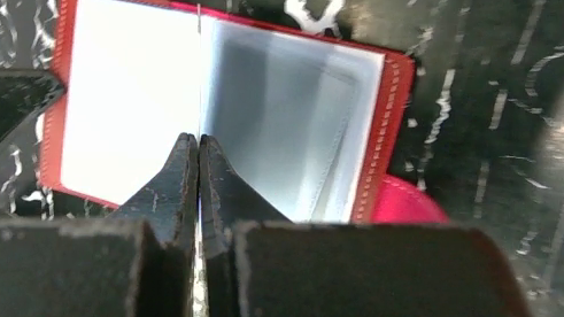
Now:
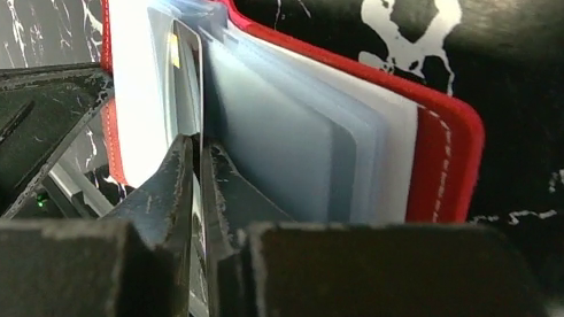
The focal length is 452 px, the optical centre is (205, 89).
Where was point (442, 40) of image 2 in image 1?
[334, 18]
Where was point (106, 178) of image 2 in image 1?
[27, 197]
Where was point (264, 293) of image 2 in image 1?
on the gripper
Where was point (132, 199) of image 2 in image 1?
on the gripper
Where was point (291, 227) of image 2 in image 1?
on the gripper
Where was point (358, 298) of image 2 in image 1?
on the gripper
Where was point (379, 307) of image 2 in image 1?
on the gripper
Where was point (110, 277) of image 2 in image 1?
on the gripper
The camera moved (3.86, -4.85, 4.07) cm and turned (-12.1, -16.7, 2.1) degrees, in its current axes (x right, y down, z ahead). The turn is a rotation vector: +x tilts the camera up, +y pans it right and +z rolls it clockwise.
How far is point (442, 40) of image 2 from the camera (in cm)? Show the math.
Same point in image 1: (334, 18)
Lens distortion: small
With the camera's turn undone = (334, 18) rotated by (12.1, 16.7, -2.1) degrees = (504, -113)
Disparity in y = -113 - 40 = -153 px
Pixels from centre = -113 - 89 = -202 px
Depth = (focal length * move down - pixels from centre * move ahead) / disparity = (452 * (-4.85) - (-202) * 4.07) / (-153) = (-2192.2 - (-822.14)) / (-153) = -1370.06 / (-153) = 9.0 cm
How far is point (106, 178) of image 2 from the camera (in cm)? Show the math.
Same point in image 1: (27, 197)
Lens distortion: small
With the camera's turn undone = (27, 197) rotated by (12.1, 16.7, -2.1) degrees = (172, 99)
Disparity in y = 99 - 178 = -79 px
Pixels from centre = 99 - 89 = 10 px
Depth = (focal length * move down - pixels from centre * move ahead) / disparity = (452 * (-4.85) - 10 * 4.07) / (-79) = (-2192.2 - 40.7) / (-79) = -2232.9 / (-79) = 28.3 cm
